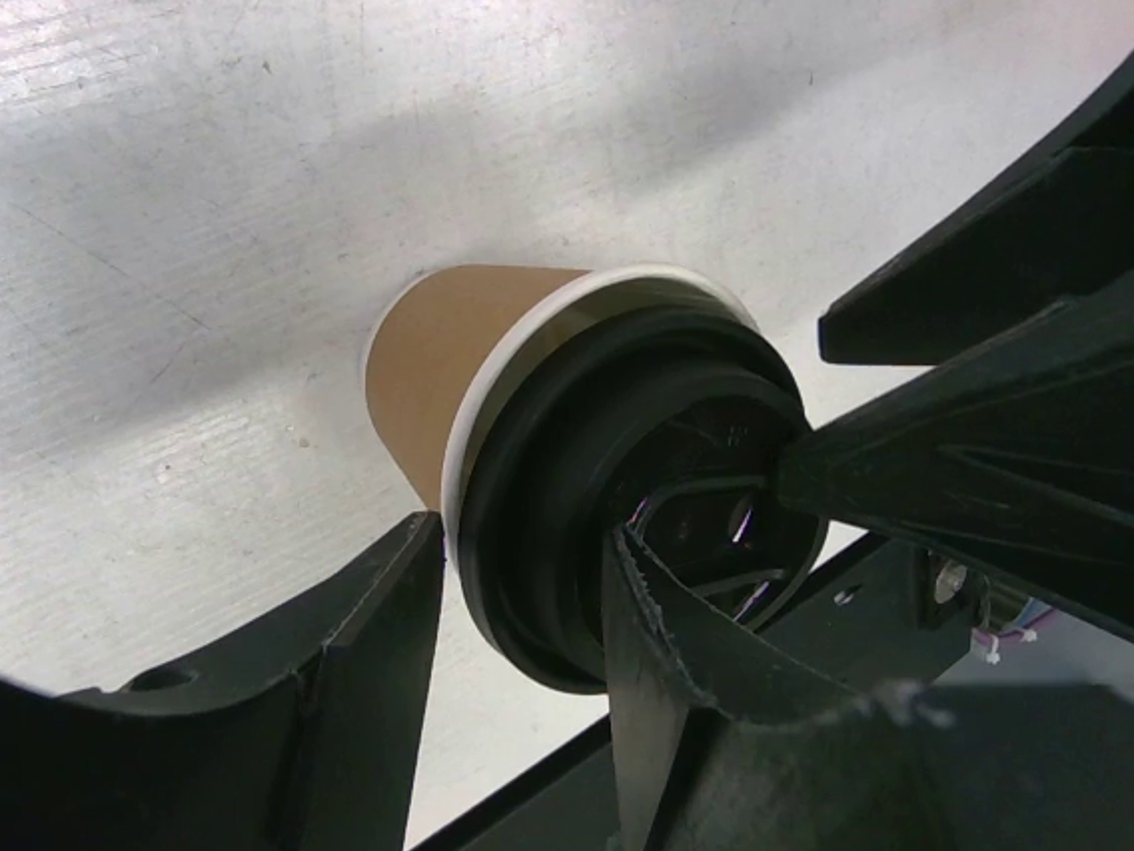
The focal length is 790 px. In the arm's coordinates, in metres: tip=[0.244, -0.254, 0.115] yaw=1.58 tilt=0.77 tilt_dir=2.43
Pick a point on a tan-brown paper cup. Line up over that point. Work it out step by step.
Tan-brown paper cup: pixel (472, 328)
Spot straight below the gripper: (518, 536)
Gap right in the image ~ 0.011 m (measured parallel to the ground, though from here the point appears left of the landing spot)
Gap up in the image ~ 0.032 m
Image right, in the arm's axes = (cos(yaw), sin(yaw)) = (cos(1.58), sin(1.58)) = (-0.009, 1.000)
Image up, in the arm's axes = (-sin(yaw), cos(yaw)) = (-1.000, -0.009)
Move = gap right * image right + gap up * image up = 0.011 * (-0.009, 1.000) + 0.032 * (-1.000, -0.009) = (-0.032, 0.011) m
New position = tip + move = (0.244, -0.254) + (-0.032, 0.011) = (0.212, -0.243) m
Distance to move = sqrt((-0.032)**2 + 0.011**2) = 0.034 m
Lined up before moving (within 0.02 m)? 0.034 >= 0.02, so no
